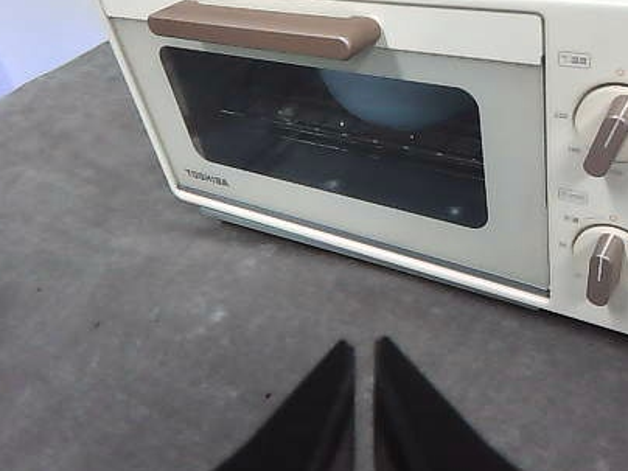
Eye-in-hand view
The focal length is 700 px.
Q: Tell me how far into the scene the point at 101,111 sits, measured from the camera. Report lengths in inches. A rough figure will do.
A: About 30 inches.
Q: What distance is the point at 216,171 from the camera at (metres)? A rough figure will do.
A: About 0.49 metres.
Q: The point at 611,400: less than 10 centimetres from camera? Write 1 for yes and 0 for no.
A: 0
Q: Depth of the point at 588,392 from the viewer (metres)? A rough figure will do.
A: About 0.36 metres.
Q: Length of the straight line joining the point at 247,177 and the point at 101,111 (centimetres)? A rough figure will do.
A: About 34 centimetres.
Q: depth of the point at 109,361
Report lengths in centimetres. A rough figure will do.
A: About 46 centimetres.
